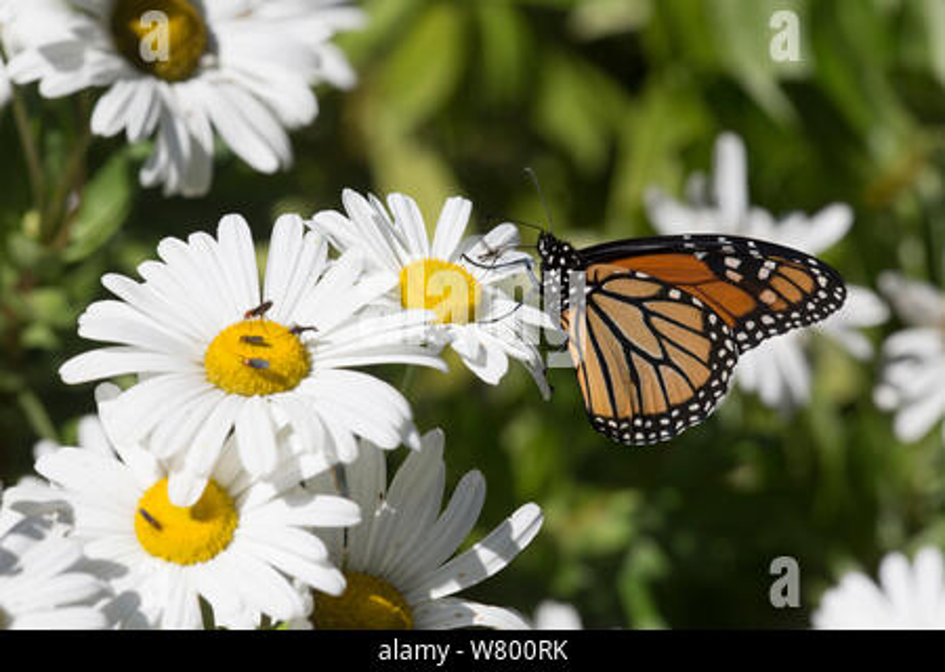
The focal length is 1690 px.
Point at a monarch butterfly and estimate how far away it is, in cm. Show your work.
Pixel: (675, 320)
Opposite edges: (570, 349), (838, 276)
Span in the image = sqrt((838 - 570)^2 + (349 - 276)^2) = 278 px
True span ≈ 5.2 cm
Distance = focal length * true span / span in the image = 1690 * 5.2 / 278 = 31.6 cm
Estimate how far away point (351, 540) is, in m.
0.25
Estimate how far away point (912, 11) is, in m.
0.44
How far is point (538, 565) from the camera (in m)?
0.35
